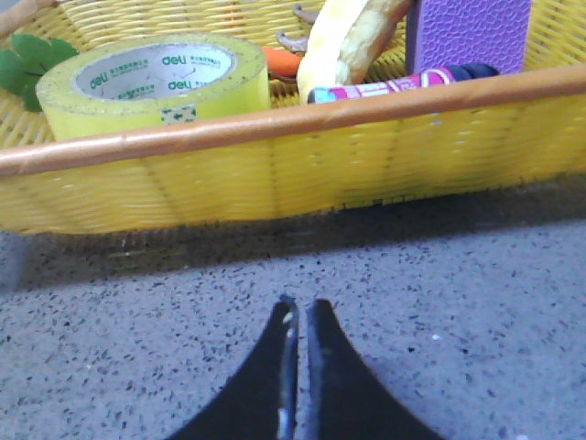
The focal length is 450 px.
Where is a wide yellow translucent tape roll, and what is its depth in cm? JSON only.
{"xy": [147, 82], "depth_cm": 26.8}
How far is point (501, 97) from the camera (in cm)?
14.6
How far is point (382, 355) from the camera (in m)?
0.150
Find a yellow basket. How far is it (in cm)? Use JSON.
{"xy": [505, 130], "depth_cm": 16.3}
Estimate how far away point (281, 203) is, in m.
0.188
